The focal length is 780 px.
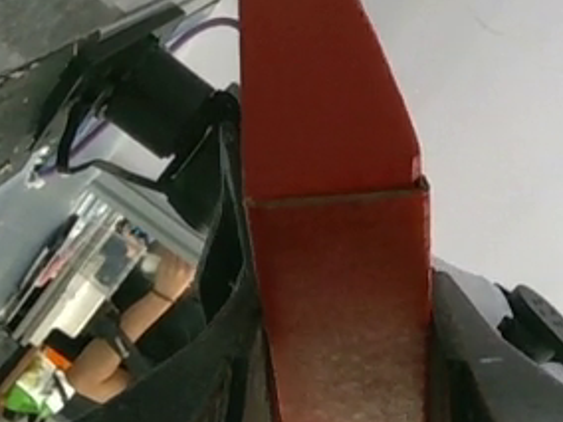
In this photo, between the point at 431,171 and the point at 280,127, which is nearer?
the point at 280,127

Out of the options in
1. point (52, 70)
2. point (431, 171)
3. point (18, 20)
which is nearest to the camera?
point (18, 20)

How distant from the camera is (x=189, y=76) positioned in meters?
0.530

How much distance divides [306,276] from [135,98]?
42.1 cm

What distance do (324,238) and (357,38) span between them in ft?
0.141

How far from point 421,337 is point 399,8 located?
70.2 cm

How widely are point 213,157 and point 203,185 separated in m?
0.019

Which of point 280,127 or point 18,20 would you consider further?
point 18,20

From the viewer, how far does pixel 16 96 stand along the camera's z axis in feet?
1.292

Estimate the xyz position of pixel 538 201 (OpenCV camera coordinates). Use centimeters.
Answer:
(28.8, -1.1, 84.7)

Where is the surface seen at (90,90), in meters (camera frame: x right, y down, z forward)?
(-0.115, -0.073, 0.481)

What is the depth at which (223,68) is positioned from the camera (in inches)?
33.50

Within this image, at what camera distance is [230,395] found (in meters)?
0.099

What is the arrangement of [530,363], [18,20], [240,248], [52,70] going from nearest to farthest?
1. [530,363]
2. [240,248]
3. [18,20]
4. [52,70]

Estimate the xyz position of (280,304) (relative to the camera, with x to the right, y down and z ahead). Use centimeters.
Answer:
(0.0, 1.4, 12.0)

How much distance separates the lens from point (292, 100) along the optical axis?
4.89 inches

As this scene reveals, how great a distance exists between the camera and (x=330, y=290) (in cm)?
11.8

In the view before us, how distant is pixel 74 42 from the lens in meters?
0.424

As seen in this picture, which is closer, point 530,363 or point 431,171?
point 530,363

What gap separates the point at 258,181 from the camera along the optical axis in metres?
0.111

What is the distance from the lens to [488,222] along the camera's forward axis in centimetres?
87.0

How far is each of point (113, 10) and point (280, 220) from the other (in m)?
0.372

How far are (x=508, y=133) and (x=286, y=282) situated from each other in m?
0.749
